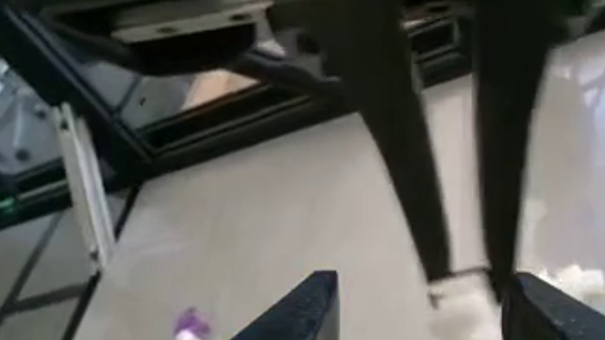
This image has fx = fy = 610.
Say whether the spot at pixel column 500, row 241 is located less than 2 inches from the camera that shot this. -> no
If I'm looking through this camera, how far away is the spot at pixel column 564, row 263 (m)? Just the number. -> 0.31
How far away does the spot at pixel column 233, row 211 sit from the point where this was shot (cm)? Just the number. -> 51
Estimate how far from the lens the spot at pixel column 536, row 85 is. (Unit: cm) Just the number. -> 13
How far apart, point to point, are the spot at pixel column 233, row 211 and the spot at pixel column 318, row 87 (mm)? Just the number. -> 124
